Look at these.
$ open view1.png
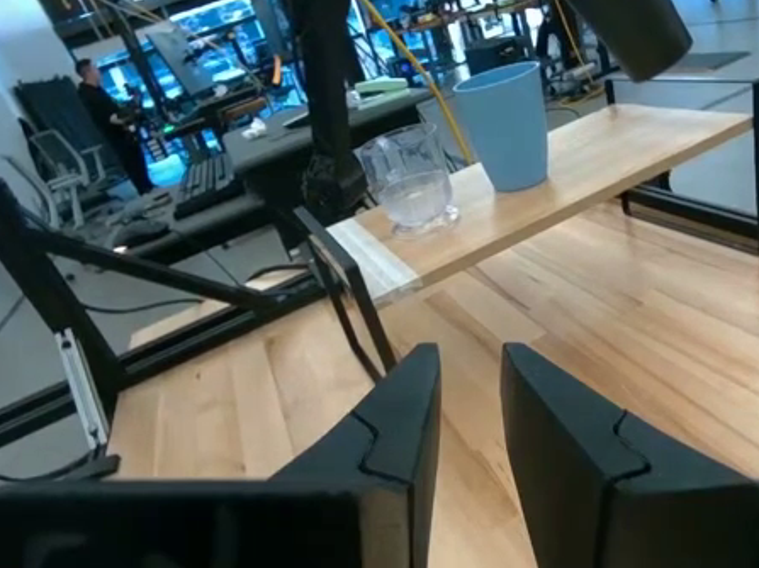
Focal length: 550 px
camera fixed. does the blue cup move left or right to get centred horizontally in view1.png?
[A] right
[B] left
B

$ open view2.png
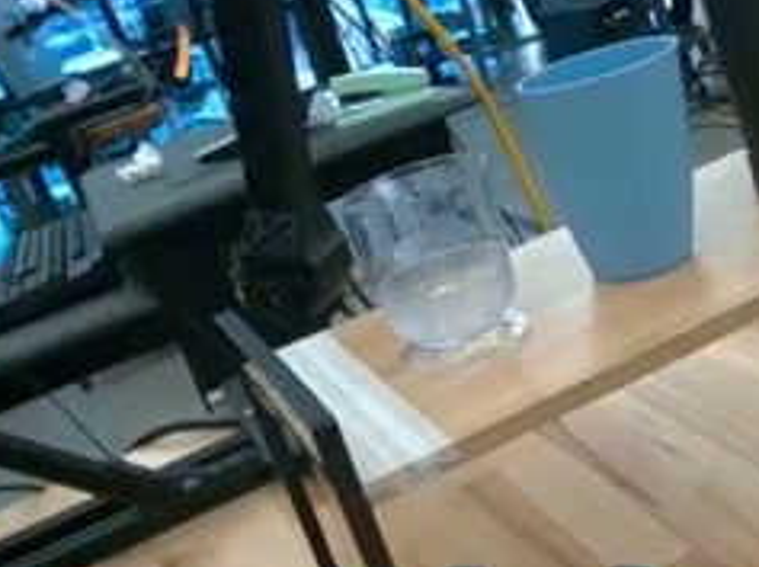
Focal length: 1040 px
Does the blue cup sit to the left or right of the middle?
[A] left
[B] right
B

